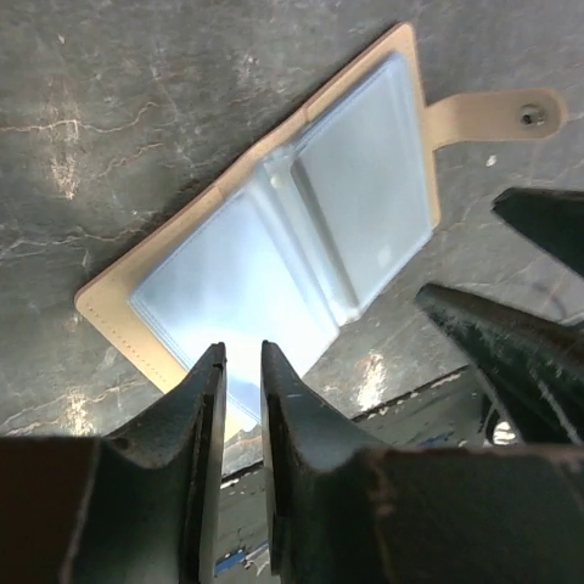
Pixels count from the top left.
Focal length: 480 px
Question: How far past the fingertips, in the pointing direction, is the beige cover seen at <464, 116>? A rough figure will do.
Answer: 11 centimetres

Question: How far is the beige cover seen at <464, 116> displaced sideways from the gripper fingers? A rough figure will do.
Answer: 10 centimetres to the right

